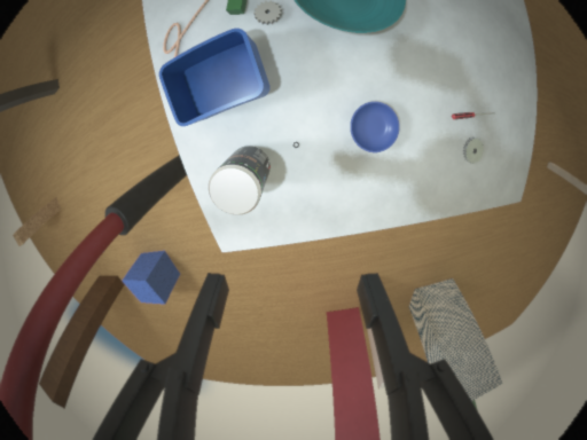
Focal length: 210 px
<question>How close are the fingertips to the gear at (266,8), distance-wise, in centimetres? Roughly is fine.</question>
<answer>From the end effector fingertips to the gear at (266,8) it is 36 cm.</answer>
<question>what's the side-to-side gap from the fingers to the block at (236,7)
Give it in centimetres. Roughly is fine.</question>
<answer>Laterally, the block at (236,7) lies away from the gripper tips by 8 cm left.</answer>
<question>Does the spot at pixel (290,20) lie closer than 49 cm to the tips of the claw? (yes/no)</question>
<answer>yes</answer>
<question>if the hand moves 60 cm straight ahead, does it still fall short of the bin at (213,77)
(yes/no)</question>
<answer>no</answer>
